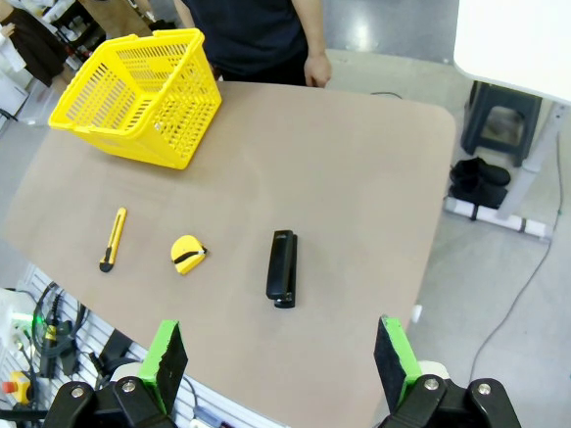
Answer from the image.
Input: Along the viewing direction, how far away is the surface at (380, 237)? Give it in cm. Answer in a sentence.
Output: In camera coordinates, the surface at (380, 237) has a depth of 54.2 centimetres.
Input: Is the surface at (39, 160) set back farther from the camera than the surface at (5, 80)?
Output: no
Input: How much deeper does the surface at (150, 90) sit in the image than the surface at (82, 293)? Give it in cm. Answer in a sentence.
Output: The surface at (150, 90) sits deeper in the scene than the surface at (82, 293), by 16.1 centimetres.
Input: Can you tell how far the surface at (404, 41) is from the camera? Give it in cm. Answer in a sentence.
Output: Measured from the camera, the surface at (404, 41) is 188.6 centimetres away.
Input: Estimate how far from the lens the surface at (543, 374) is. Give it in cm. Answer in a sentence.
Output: The picture puts the surface at (543, 374) at a depth of 104.9 centimetres.
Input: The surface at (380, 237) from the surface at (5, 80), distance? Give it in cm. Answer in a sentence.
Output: The segment joining the surface at (380, 237) and the surface at (5, 80) has a length of 409.3 centimetres.
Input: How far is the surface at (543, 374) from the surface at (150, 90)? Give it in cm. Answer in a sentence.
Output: The surface at (543, 374) and the surface at (150, 90) are 169.6 centimetres apart.
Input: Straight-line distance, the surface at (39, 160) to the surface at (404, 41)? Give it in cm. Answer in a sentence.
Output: Taking depth into account, the surface at (39, 160) and the surface at (404, 41) are 197.3 centimetres apart.
